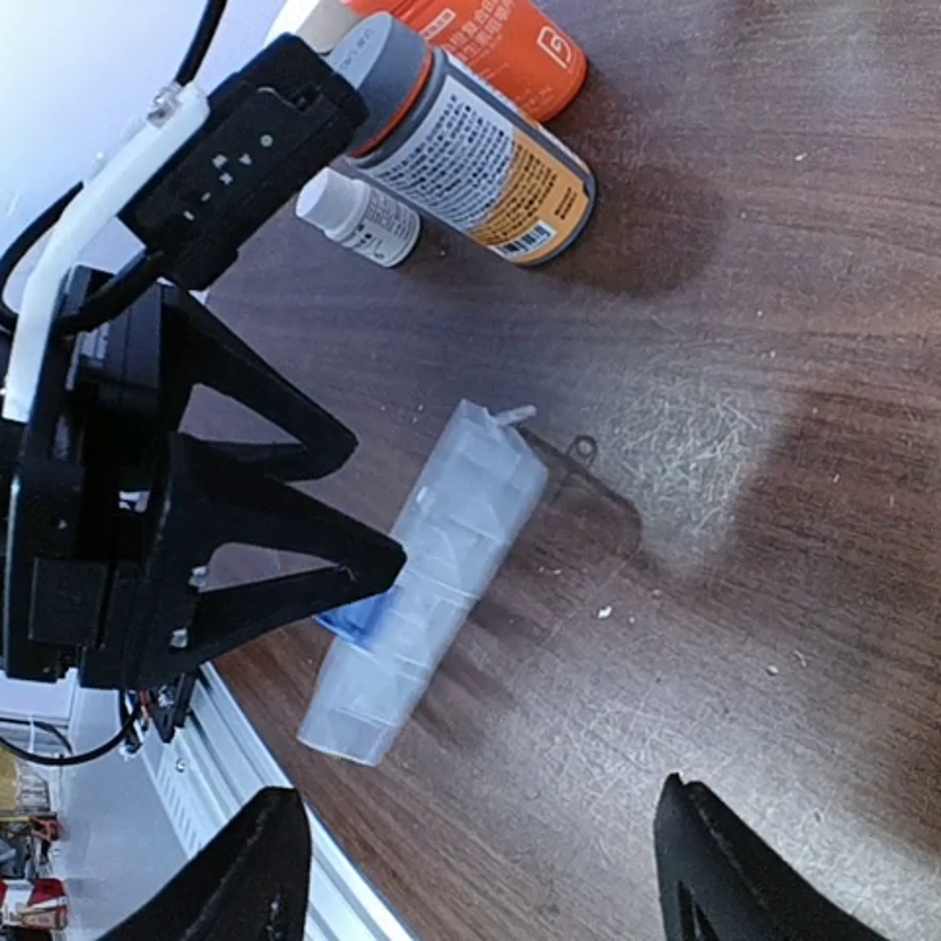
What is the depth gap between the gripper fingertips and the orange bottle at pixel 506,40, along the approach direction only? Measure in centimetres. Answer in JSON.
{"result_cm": 22.7}

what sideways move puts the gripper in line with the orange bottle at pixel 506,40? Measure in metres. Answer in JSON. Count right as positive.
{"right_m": 0.013}

